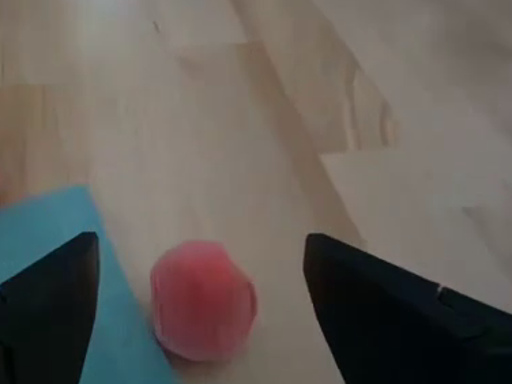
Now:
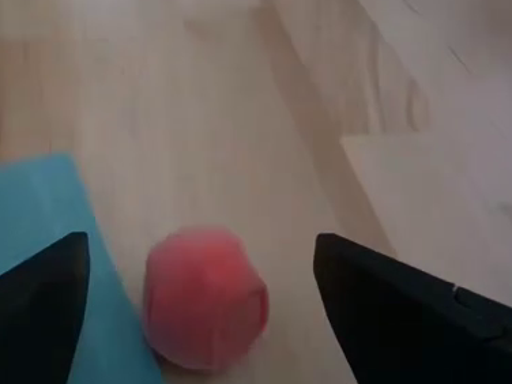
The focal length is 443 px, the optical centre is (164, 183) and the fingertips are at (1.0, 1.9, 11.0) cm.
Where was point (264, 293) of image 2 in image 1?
[253, 293]
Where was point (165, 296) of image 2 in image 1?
[170, 298]
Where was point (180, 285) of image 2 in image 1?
[182, 288]
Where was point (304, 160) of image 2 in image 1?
[288, 177]
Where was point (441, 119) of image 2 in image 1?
[411, 135]
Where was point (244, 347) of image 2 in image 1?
[239, 340]
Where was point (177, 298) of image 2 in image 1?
[180, 300]
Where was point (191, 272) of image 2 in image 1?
[191, 277]
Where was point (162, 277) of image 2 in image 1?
[167, 282]
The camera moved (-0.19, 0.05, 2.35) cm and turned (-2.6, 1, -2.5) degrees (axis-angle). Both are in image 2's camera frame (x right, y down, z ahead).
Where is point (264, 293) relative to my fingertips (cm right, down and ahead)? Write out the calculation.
Match in image 1: (253, 293)
Lens distortion: small
Corrected for the turn = (253, 293) rotated by (2.6, -1, 2.5) degrees = (240, 275)
Parallax in x = 240 - 264 = -24 px
Pixels from centre = 240 - 164 = 76 px
Depth = (focal length * move right - pixels from centre * move ahead) / parallax = (443 * (-0.19) - 76 * 2.35) / (-24) = (-84.17 - 178.6) / (-24) = -262.77 / (-24) = 10.9 cm
Right of the camera = (x - centre x) * depth / focal length = (264 - 164) * 10.9 / 443 = 2.5 cm
Down from the camera = (y - centre y) * depth / focal length = (293 - 183) * 10.9 / 443 = 2.7 cm
From the fingertips = (right, down, depth) - fingertips = (2.5, 2.7, 10.9) - (1.0, 1.9, 11.0) = (1.5, 0.8, -0.1) cm
If I closed now, would that point be between the fingertips? yes
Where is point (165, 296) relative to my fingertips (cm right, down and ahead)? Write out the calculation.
Match in image 1: (170, 298)
Lens distortion: small
Corrected for the turn = (170, 298) rotated by (2.6, -1, 2.5) degrees = (158, 277)
Parallax in y = 277 - 296 = -19 px
Pixels from centre = 277 - 183 = 94 px
Depth = (focal length * move down - pixels from centre * move ahead) / parallax = (443 * 0.05 - 94 * 2.35) / (-19) = (22.15 - 220.9) / (-19) = -198.75 / (-19) = 10.5 cm
Right of the camera = (x - centre x) * depth / focal length = (165 - 164) * 10.5 / 443 = 0.0 cm
Down from the camera = (y - centre y) * depth / focal length = (296 - 183) * 10.5 / 443 = 2.7 cm
From the fingertips = (right, down, depth) - fingertips = (0.0, 2.7, 10.5) - (1.0, 1.9, 11.0) = (-1.0, 0.8, -0.5) cm
If I closed now, would that point be between the fingertips? yes
